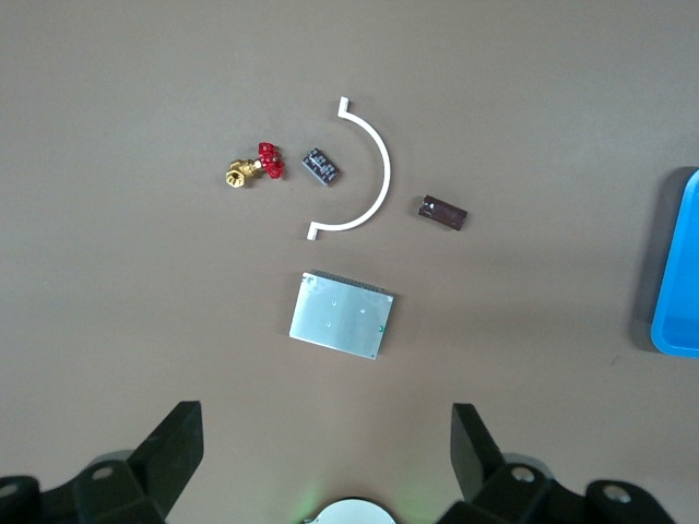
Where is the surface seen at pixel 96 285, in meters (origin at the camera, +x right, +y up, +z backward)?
(-0.402, -0.029, -0.658)

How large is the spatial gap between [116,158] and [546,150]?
0.617 metres

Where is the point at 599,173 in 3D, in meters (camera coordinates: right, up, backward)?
(0.339, 0.129, -0.579)

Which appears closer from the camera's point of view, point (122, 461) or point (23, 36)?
point (122, 461)

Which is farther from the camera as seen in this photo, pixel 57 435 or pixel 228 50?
pixel 57 435

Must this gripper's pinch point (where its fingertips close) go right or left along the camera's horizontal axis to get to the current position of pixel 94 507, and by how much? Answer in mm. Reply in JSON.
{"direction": "left", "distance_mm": 45}

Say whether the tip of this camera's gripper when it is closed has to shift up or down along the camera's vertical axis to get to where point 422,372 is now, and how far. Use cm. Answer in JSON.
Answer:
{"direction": "down", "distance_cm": 10.0}

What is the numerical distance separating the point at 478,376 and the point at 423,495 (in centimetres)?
22.5

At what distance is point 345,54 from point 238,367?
0.489m

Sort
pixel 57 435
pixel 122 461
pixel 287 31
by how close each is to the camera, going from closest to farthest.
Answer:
pixel 122 461
pixel 287 31
pixel 57 435

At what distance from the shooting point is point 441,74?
0.569m

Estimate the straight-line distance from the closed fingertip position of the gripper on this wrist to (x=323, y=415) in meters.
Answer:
0.539

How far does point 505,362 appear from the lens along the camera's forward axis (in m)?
0.637

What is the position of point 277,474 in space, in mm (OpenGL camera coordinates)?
(-124, -345, -698)

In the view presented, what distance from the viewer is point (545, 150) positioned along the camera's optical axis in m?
0.578

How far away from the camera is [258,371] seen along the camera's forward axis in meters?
0.667

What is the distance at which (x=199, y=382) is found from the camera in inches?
26.66

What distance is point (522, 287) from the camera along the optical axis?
615 millimetres

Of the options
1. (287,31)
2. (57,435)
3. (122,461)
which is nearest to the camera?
(122,461)

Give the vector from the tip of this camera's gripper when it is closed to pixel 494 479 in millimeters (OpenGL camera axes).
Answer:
(46, 9, 59)

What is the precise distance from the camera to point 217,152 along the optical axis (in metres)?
0.609

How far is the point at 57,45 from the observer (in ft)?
1.955

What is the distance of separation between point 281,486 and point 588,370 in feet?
1.714

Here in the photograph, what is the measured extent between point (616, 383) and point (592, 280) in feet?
0.549

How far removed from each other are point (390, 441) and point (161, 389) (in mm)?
380

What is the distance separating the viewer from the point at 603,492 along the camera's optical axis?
97 mm

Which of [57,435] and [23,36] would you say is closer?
[23,36]
